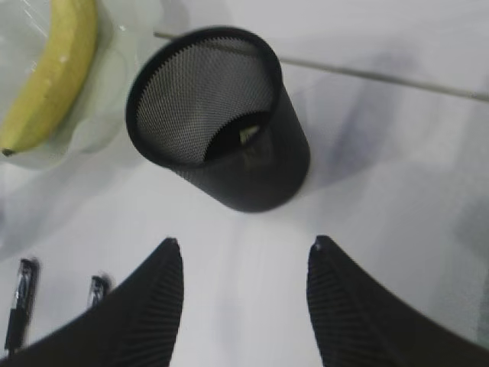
Q: In this wrist-cam shot, is the banana right of the fingers? Return a boolean.
A: False
Q: Given the gripper's current pointing direction, how far ahead of the fingertips is the banana in centimeters? Roughly is fine. Write numbers in words.
A: Twenty-two centimetres.
